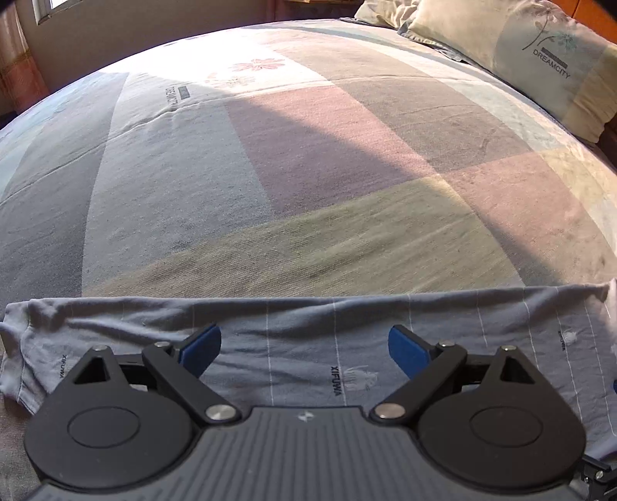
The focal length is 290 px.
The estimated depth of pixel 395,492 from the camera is 3.6 centimeters.
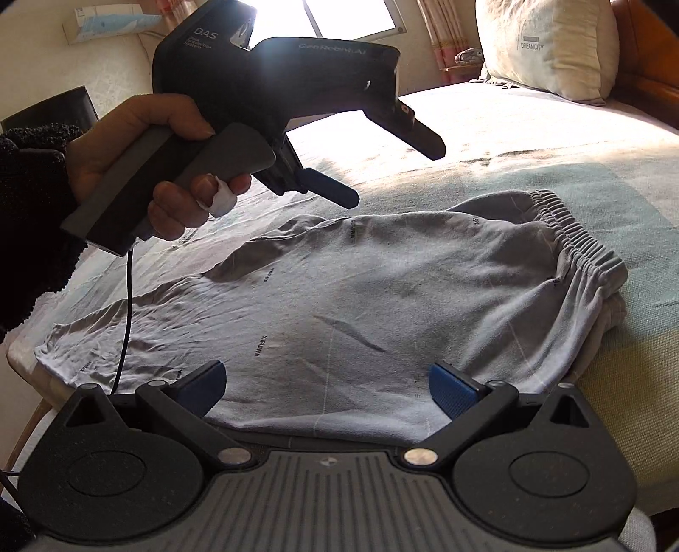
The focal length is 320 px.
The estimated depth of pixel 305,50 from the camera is 12.3 centimeters.
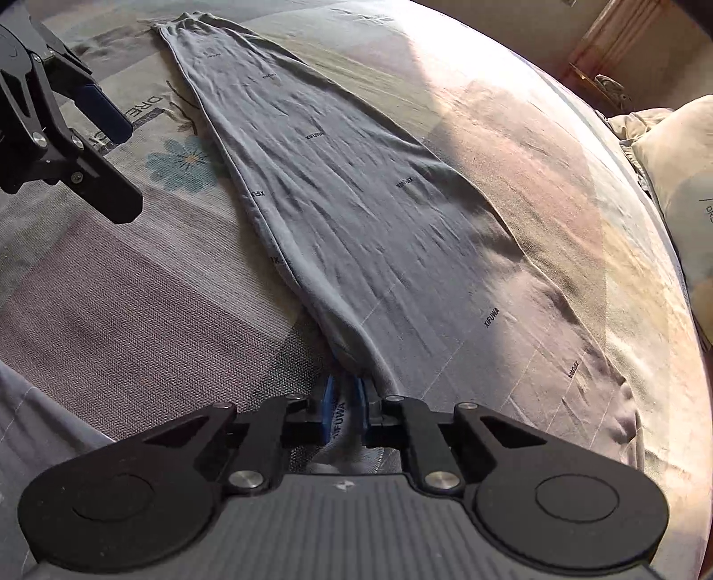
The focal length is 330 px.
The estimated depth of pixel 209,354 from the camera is 15.5 centimeters.
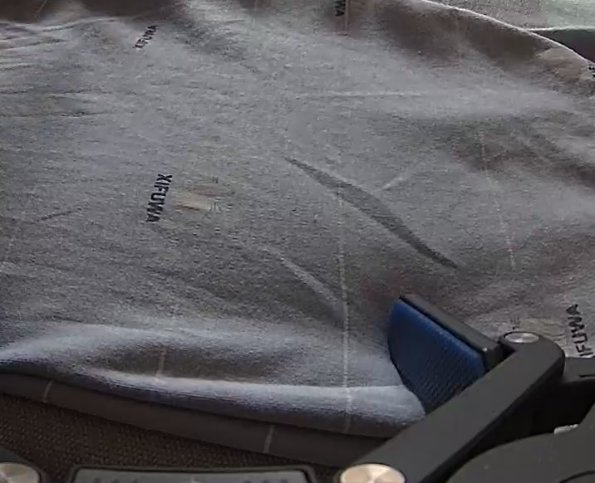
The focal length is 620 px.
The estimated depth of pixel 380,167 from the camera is 19.0 centimeters.
